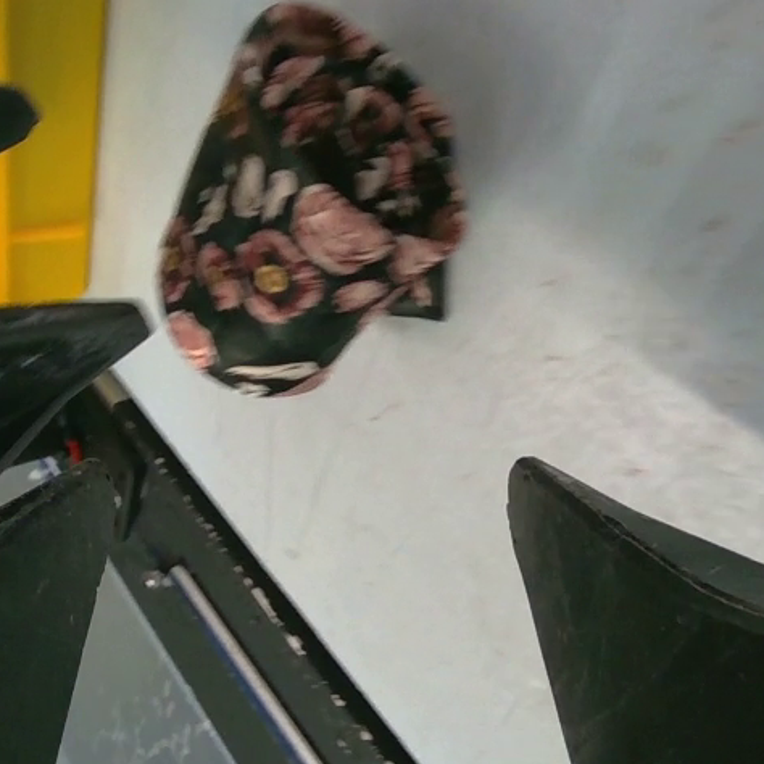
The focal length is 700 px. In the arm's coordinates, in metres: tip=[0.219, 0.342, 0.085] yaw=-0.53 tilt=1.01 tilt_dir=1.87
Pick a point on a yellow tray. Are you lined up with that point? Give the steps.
Yellow tray: pixel (36, 39)
Where the gripper would land if it went straight down: (518, 399)
Error right in the image ≈ -0.221 m
Error up in the image ≈ 0.123 m
Image right, in the arm's axes = (cos(yaw), sin(yaw)) = (cos(-0.53), sin(-0.53)) = (0.863, -0.506)
Image up, in the arm's axes = (-sin(yaw), cos(yaw)) = (0.506, 0.863)
Move = error right * image right + error up * image up = -0.221 * (0.863, -0.506) + 0.123 * (0.506, 0.863) = (-0.128, 0.218) m
Target = tip + move = (0.219, 0.342) + (-0.128, 0.218) = (0.091, 0.560) m
Length of the move = sqrt((-0.128)^2 + 0.218^2) = 0.253 m
Lined up (within 0.02 m)? 0.253 >= 0.02, so no
